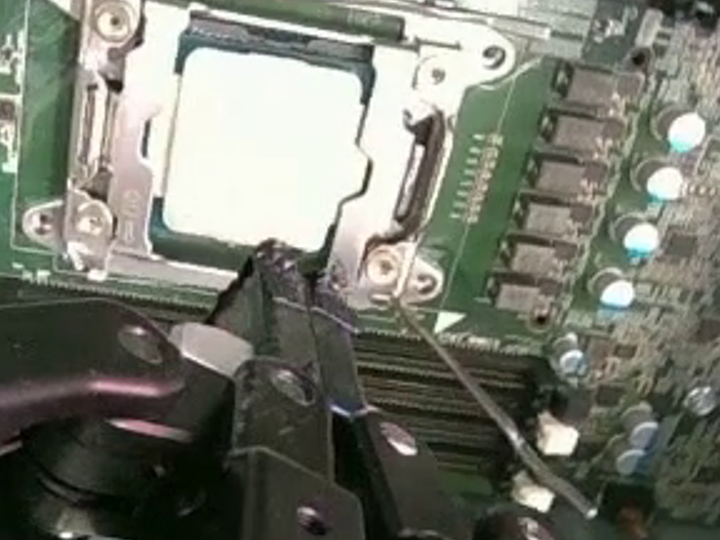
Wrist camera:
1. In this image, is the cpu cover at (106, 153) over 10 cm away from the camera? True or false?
true
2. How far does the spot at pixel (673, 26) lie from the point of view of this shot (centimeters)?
Depth: 23.0 cm.
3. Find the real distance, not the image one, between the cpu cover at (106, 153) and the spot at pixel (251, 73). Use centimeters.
Looks like 3.7 cm.
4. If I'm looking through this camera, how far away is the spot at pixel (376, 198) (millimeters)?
Its depth is about 231 mm.
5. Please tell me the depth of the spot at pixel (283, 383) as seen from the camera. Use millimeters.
Depth: 125 mm.
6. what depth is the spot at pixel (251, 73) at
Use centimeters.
Depth: 21.4 cm.
